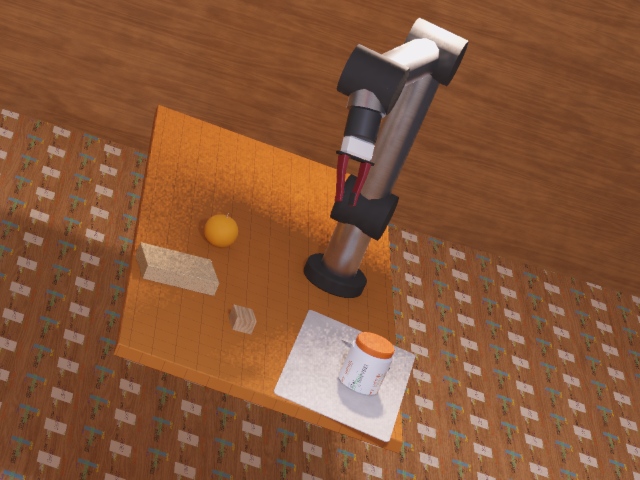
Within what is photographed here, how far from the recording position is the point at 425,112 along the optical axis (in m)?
5.342

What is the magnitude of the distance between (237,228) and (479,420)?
165.3cm

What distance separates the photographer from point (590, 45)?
775.4cm

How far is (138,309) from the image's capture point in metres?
5.012

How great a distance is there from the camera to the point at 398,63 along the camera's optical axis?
511.9 cm

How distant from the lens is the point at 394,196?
5414 millimetres

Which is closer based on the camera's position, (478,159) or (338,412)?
(338,412)

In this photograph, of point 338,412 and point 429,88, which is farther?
point 429,88

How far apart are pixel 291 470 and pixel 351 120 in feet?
4.507

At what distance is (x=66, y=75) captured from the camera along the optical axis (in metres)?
7.540

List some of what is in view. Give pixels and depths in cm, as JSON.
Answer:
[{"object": "block", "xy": [242, 319], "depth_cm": 508.8}, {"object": "box", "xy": [177, 269], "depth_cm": 517.4}]

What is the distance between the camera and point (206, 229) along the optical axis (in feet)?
17.778

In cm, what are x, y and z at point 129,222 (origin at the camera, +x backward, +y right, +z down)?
(-716.3, -55.2, -5.1)

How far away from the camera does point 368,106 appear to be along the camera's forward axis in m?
5.084

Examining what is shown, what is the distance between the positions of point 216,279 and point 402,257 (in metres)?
2.559

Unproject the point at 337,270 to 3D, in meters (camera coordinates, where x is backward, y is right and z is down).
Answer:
(-5.454, 0.039, 0.067)

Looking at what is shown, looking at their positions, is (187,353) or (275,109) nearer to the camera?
(187,353)

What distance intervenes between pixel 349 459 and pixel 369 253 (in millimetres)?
819
